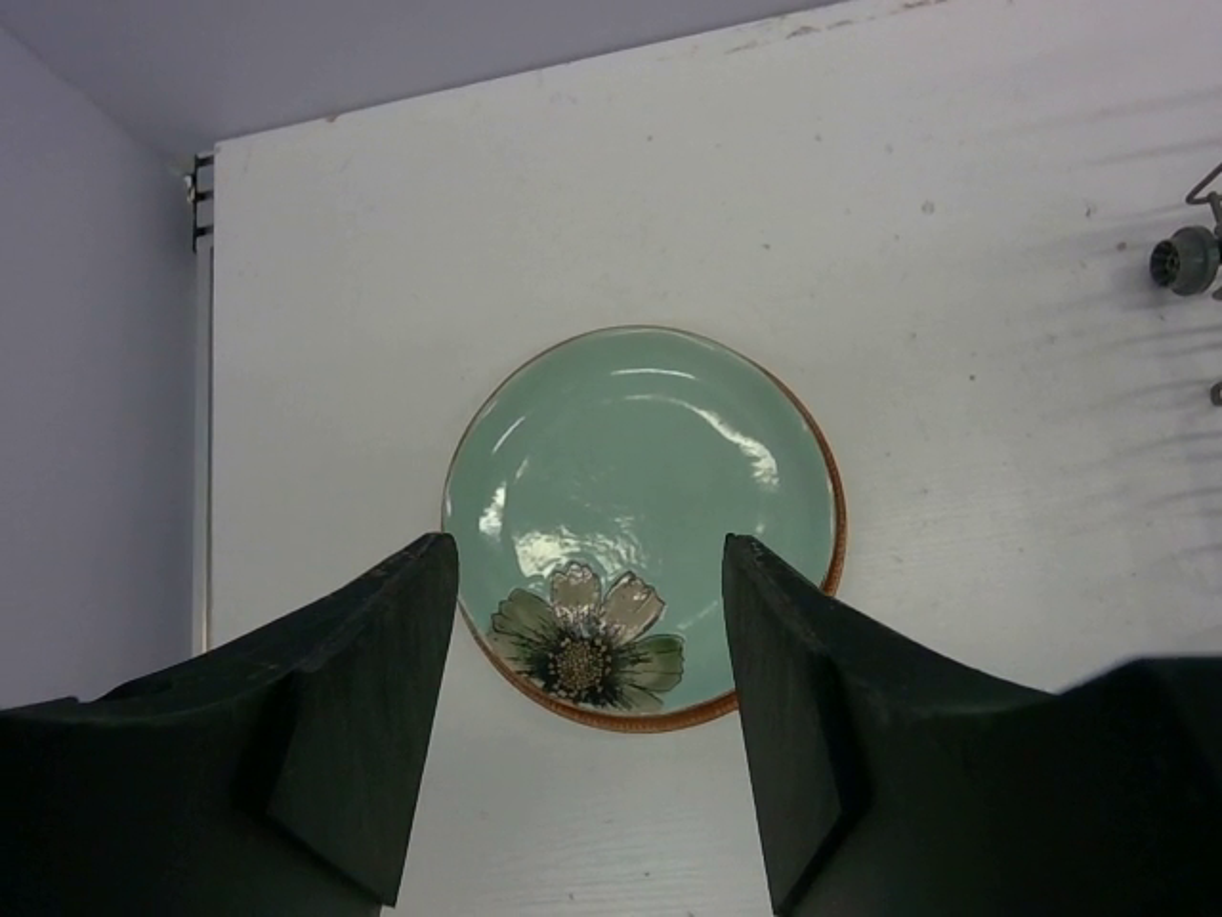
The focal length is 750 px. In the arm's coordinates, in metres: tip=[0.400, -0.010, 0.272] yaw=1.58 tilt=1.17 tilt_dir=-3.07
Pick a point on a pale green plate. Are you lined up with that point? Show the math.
Pale green plate: at (638, 444)
Going straight down, the gripper lands at: (675, 631)
Error right in the picture: about -0.017 m
Error up in the picture: about 0.097 m
Picture right, in the arm's axes = (cos(yaw), sin(yaw)) = (cos(1.58), sin(1.58)) = (-0.009, 1.000)
Picture up, in the arm's axes = (-sin(yaw), cos(yaw)) = (-1.000, -0.009)
Move = error right * picture right + error up * picture up = -0.017 * (-0.009, 1.000) + 0.097 * (-1.000, -0.009) = (-0.097, -0.018) m
New position = tip + move = (0.400, -0.010) + (-0.097, -0.018) = (0.303, -0.028) m
Distance to move = sqrt((-0.097)^2 + (-0.018)^2) = 0.099 m
Lined up (within 0.02 m)? 0.099 >= 0.02, so no
